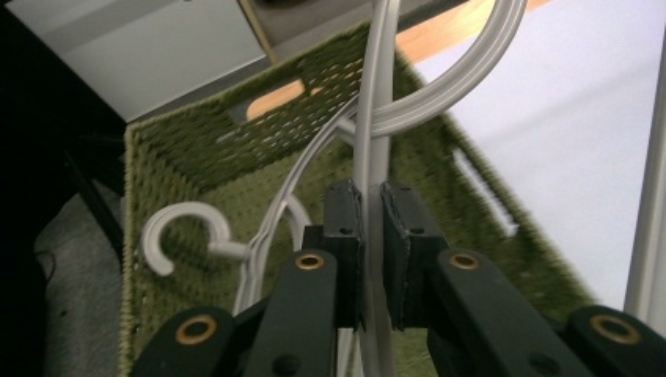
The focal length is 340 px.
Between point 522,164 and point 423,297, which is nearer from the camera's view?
point 423,297

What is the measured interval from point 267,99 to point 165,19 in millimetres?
1046

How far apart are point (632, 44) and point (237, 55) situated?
4.383ft

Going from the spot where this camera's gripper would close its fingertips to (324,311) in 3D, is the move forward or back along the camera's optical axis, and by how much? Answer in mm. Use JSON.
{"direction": "back", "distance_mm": 57}

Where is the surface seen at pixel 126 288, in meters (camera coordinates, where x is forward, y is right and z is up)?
(0.230, -0.141, -0.068)

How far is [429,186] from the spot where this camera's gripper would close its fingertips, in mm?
239

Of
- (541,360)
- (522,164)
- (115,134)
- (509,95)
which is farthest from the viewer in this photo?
(115,134)

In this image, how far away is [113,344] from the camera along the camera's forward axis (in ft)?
3.305

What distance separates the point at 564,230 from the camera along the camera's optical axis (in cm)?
29.2

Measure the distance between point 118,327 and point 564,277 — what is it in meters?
1.215

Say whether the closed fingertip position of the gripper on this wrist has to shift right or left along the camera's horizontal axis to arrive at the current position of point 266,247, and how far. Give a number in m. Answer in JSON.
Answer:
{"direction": "left", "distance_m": 0.066}

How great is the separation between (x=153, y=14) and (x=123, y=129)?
417mm

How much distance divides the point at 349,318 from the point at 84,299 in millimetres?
1355

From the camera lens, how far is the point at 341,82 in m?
0.360

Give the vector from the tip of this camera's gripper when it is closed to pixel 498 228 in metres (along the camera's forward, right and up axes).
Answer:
(0.124, 0.106, -0.020)

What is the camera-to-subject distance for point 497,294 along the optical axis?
61 millimetres

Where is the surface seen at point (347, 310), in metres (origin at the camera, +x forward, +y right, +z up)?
(0.076, 0.003, -0.027)

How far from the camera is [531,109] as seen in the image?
1.190 ft

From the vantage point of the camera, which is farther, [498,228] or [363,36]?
[363,36]

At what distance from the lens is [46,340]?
3.495 feet

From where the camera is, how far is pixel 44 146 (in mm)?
1040

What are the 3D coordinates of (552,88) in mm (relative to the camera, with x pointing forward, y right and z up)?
(369, 238, 109)

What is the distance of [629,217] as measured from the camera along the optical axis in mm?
284

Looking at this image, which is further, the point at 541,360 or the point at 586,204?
the point at 586,204

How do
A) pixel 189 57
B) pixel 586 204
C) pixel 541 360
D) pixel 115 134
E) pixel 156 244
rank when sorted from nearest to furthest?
pixel 541 360
pixel 156 244
pixel 586 204
pixel 115 134
pixel 189 57

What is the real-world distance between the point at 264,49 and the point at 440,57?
1.181 m

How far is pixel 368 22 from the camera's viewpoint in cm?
31.5
